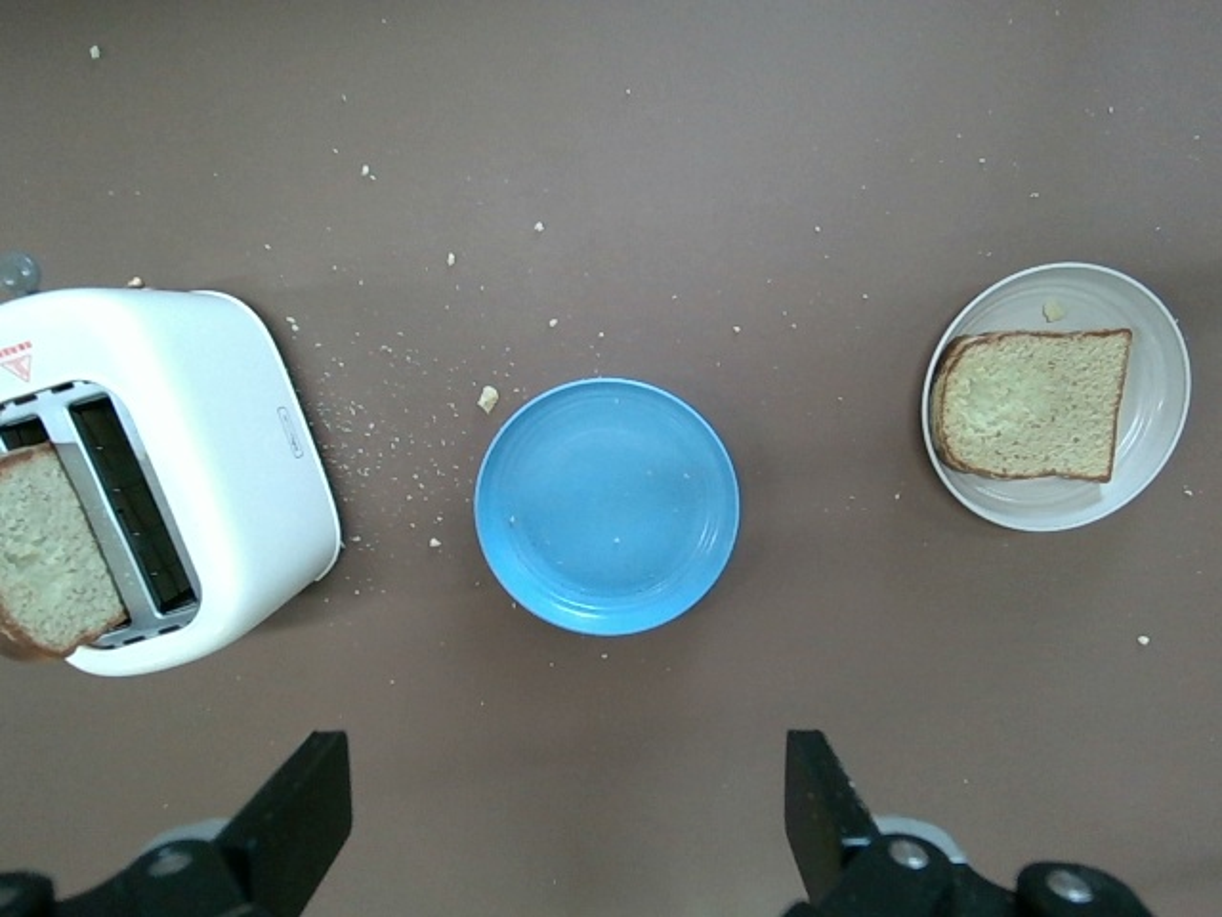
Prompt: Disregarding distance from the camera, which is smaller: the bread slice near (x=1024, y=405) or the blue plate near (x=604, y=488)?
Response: the bread slice

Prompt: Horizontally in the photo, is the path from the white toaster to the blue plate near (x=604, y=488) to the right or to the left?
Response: right

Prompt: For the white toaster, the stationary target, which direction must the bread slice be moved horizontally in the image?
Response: left

